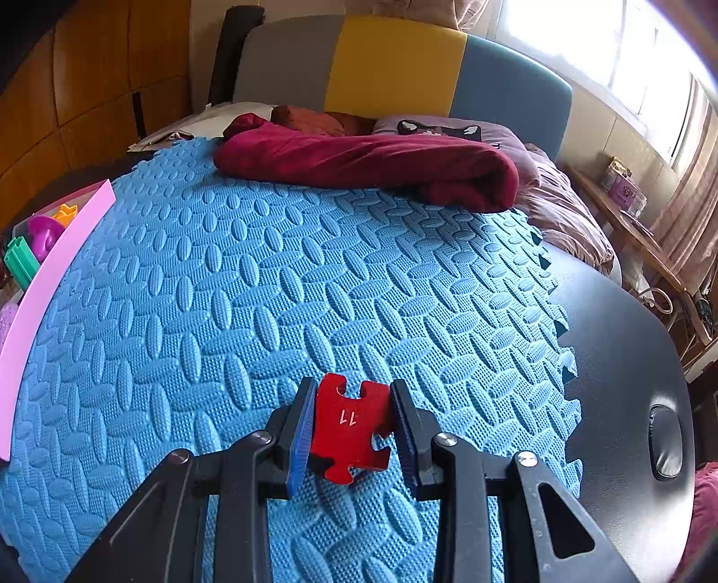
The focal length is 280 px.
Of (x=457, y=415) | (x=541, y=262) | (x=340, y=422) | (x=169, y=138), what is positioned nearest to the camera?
(x=340, y=422)

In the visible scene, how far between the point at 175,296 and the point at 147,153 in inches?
20.96

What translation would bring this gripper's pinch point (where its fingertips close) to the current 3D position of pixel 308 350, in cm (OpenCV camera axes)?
(-2.4, -1.7, 1.2)

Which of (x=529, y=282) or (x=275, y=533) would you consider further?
(x=529, y=282)

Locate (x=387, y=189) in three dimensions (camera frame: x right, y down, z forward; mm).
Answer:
(35, -127, 261)

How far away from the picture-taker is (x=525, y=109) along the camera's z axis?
51.7 cm

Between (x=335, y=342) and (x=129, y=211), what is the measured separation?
258 mm

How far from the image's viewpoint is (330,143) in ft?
0.782

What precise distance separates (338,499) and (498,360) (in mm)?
123

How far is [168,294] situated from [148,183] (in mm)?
216

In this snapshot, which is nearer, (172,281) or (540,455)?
(540,455)

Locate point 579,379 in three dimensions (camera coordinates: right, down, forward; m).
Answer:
(0.175, 0.051, 0.155)

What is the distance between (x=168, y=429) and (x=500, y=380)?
18.2 cm

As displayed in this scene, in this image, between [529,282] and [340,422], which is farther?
[529,282]

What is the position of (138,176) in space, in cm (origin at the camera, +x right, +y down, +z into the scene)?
(-29.0, -18.6, 25.3)

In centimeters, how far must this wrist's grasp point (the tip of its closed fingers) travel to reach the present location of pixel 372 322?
4.3

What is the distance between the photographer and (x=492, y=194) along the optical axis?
218 millimetres

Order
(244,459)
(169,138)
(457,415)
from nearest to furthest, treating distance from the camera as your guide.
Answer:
(244,459) < (457,415) < (169,138)

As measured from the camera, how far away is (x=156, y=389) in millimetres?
112

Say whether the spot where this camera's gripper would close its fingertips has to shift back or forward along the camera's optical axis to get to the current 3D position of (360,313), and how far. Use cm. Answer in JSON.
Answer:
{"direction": "forward", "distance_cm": 3.1}

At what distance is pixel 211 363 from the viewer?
127 millimetres

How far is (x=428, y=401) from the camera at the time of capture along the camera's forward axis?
0.436 feet

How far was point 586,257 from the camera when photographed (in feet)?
1.053

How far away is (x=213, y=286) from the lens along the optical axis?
158mm

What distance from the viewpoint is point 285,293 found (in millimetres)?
162

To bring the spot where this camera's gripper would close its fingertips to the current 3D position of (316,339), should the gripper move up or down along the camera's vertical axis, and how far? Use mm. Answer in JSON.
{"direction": "up", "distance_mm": 22}

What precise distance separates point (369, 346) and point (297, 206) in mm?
142
